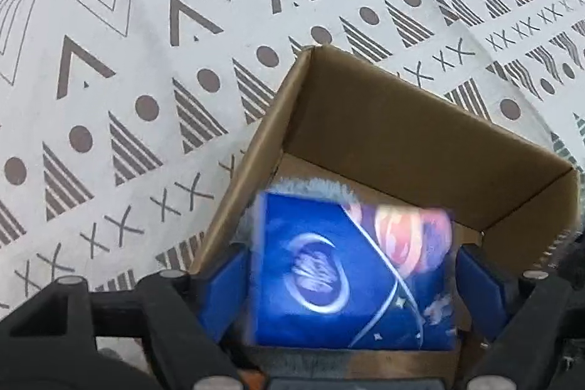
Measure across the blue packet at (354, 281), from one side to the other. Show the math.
Actual span ≈ 4.4 cm
Opposite edges: (350, 348), (359, 204)
Span in pixels = √((359 - 350)² + (348 - 204)²) = 144 px
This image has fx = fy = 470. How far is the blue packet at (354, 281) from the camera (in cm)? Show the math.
Distance from the camera = focal length × actual span / span in pixels = 470 × 4.4 / 144 = 14.4 cm
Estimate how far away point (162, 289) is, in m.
0.09
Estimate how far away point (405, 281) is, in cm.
13.6
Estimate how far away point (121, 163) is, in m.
0.25
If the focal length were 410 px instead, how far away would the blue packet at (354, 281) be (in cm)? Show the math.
Distance from the camera = focal length × actual span / span in pixels = 410 × 4.4 / 144 = 12.5 cm
